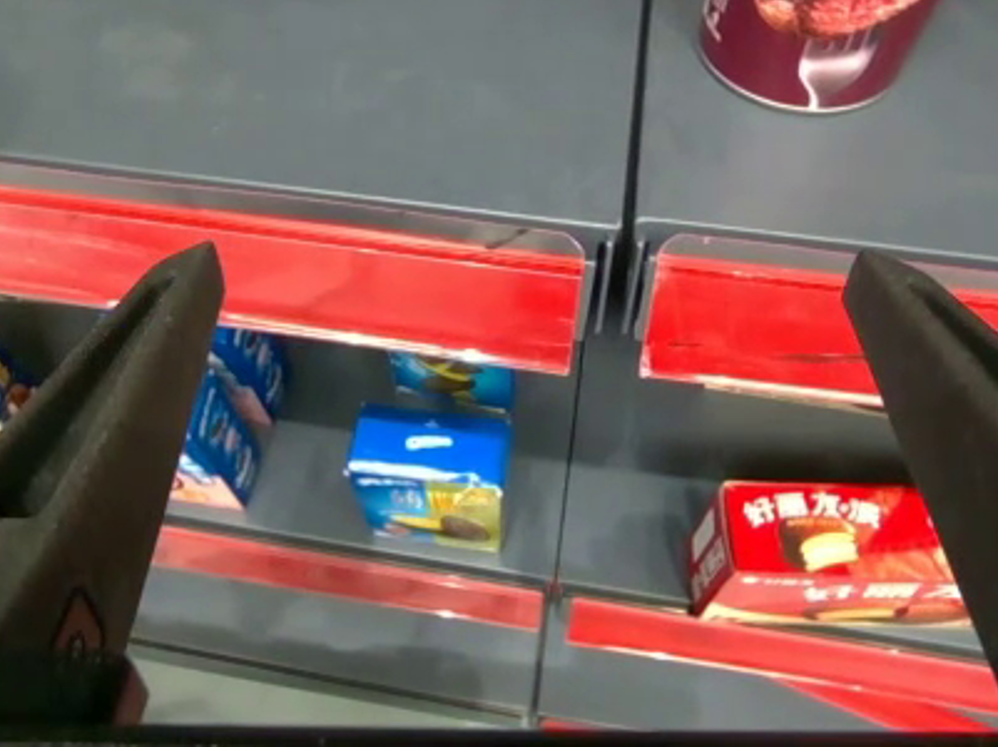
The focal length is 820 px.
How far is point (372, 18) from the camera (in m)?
0.30
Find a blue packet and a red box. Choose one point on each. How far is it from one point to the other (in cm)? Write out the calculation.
Blue packet: pixel (429, 474), depth ≈ 50.9 cm
Red box: pixel (834, 551), depth ≈ 49.4 cm
Gap in the image plane ≈ 25.2 cm
Depth gap = 50.9 - 49.4 = 1.5 cm
Total distance = √(gap in the image plane² + depth gap²) = √(25.2² + 1.5²) = 25.2 cm
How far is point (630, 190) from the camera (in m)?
0.26
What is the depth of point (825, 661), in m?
0.59
